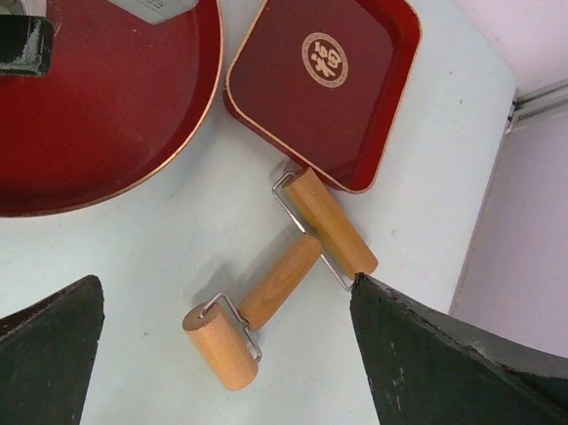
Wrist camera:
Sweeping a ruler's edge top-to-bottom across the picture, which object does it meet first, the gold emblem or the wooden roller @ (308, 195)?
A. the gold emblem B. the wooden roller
A
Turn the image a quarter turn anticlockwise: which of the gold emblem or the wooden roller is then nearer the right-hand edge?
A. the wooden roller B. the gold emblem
A
